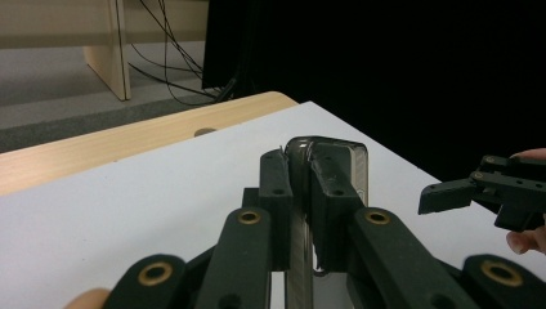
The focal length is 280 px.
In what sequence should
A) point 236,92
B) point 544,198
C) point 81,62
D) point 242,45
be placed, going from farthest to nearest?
point 81,62 > point 236,92 > point 242,45 > point 544,198

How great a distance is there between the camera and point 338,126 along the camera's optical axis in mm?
541

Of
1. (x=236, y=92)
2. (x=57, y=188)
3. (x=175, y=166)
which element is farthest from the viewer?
(x=236, y=92)

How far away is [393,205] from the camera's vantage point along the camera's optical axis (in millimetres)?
395

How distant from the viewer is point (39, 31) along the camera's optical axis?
1233mm

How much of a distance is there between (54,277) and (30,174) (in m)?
0.165

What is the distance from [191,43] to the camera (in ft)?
6.532

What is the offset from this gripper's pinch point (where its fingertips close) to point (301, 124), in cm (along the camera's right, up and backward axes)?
(4.5, 6.5, -40.6)

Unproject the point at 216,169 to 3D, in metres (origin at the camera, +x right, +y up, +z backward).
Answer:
(-0.075, -0.019, -0.375)

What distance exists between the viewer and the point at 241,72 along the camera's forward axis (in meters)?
1.465

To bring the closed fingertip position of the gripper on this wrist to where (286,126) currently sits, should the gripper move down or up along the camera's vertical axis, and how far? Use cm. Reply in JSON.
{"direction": "up", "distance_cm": 5.8}

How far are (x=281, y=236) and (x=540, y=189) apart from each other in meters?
0.205

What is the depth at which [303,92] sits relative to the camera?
4.316 ft

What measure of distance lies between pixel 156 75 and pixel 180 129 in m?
1.727

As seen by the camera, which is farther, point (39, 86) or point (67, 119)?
point (39, 86)

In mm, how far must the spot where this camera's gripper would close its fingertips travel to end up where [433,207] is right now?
154

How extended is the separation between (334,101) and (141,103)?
1149mm

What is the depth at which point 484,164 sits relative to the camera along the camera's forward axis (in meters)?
0.218

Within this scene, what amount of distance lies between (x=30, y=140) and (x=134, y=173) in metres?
1.296

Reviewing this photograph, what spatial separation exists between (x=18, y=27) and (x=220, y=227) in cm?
148.5

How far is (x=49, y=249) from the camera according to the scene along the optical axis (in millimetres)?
243

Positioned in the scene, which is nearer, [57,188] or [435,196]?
[435,196]

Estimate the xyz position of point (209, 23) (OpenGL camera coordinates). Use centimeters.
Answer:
(-30.8, 63.8, -135.3)

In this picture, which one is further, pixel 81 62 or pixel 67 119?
pixel 81 62

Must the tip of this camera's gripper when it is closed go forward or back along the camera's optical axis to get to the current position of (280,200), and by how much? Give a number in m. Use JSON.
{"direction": "back", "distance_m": 0.034}

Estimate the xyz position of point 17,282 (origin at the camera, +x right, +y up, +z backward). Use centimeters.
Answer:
(-20.0, -10.0, -21.8)

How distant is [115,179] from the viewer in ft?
1.053
